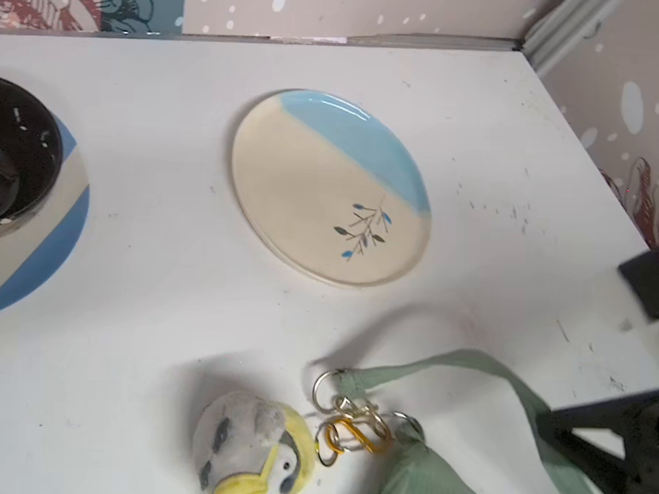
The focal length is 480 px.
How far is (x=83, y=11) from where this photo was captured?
1.460ft

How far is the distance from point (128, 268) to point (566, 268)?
474mm

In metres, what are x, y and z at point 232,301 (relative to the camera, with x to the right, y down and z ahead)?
(-0.079, 0.041, 0.378)

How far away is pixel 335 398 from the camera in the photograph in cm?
38.4

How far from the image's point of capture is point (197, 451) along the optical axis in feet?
0.968

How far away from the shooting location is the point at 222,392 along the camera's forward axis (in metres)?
0.343

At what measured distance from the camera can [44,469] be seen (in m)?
0.268

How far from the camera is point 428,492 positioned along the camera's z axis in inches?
15.23

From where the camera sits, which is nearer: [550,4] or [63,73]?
[63,73]

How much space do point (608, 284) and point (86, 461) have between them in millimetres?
313

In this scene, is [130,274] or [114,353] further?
[130,274]

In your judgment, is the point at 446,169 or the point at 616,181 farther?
the point at 616,181

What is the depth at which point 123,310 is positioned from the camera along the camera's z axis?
33.2 centimetres

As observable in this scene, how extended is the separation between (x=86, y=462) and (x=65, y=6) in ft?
1.286

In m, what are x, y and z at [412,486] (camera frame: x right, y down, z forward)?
(0.058, 0.169, 0.382)

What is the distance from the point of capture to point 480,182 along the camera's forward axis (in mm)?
596

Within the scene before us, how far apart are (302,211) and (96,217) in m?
0.178

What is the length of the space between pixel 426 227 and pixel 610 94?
44.0cm

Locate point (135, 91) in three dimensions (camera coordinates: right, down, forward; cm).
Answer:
(-18.1, -13.4, 42.4)

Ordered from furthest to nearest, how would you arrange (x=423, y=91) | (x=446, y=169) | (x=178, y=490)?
(x=423, y=91) > (x=446, y=169) > (x=178, y=490)

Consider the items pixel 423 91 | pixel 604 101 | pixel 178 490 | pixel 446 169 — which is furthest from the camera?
pixel 604 101

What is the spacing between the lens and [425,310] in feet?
1.535

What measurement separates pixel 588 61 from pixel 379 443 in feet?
2.152
